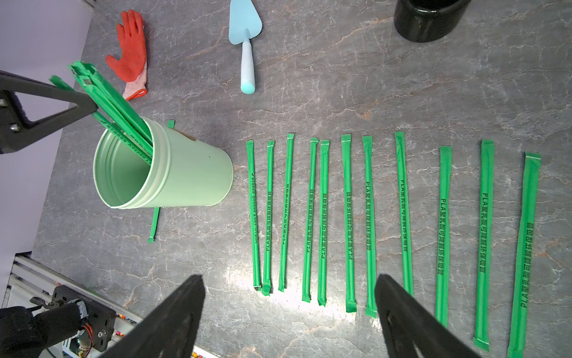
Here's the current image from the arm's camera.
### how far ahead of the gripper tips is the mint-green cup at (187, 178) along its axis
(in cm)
around 19cm

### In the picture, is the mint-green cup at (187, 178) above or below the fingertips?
above

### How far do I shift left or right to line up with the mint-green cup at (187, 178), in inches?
left 6in

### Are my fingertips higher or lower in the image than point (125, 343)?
higher

